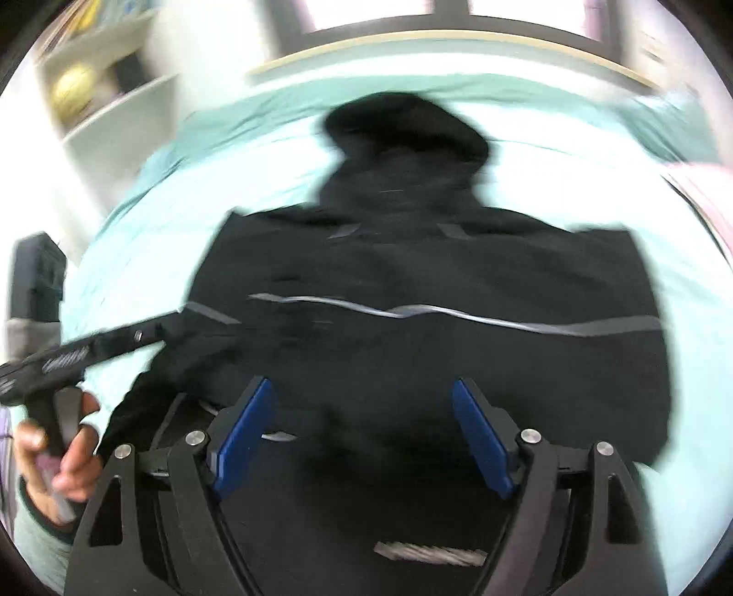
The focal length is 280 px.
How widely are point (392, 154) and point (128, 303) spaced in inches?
18.82

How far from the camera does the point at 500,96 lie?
52.9 centimetres

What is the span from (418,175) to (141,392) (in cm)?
41.3

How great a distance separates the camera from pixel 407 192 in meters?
0.322

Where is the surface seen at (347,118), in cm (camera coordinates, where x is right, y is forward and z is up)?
(-3.2, 39.3, 31.6)

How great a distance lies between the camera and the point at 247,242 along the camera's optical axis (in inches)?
12.53

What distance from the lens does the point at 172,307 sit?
12.08 inches

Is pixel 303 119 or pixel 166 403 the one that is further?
pixel 303 119

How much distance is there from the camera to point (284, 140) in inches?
22.88

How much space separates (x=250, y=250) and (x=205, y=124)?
0.883 meters

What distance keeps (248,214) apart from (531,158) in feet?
1.546

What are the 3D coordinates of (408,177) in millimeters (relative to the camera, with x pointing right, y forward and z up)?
(55, 343, 173)

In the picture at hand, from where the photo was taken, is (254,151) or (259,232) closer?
(259,232)

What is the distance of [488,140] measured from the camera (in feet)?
1.112

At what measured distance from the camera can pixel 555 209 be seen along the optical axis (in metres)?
0.300

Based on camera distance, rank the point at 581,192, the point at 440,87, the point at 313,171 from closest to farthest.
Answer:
the point at 581,192
the point at 313,171
the point at 440,87

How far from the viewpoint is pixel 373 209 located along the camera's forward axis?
1.037 ft
